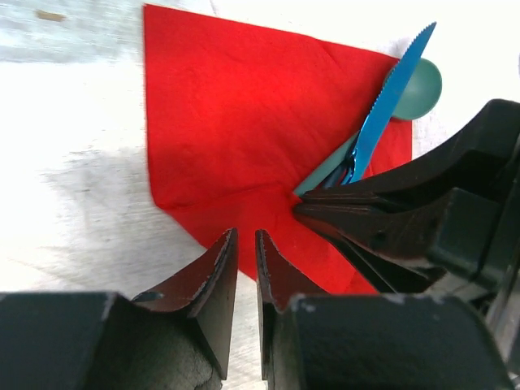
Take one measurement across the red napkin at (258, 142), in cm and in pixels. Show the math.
True span ≈ 14.5 cm
Opposite edges: (246, 273), (270, 29)
Span in pixels = √((270 - 246)² + (273 - 29)²) = 245 px
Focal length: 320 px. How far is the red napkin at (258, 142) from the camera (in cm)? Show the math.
Depth = focal length · true span / span in pixels = 320 · 14.5 / 245 = 18.9 cm
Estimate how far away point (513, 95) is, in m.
0.320
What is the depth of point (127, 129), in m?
0.158
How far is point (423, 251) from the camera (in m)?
0.090
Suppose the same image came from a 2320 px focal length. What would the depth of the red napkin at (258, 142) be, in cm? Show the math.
Depth = focal length · true span / span in pixels = 2320 · 14.5 / 245 = 137.3 cm
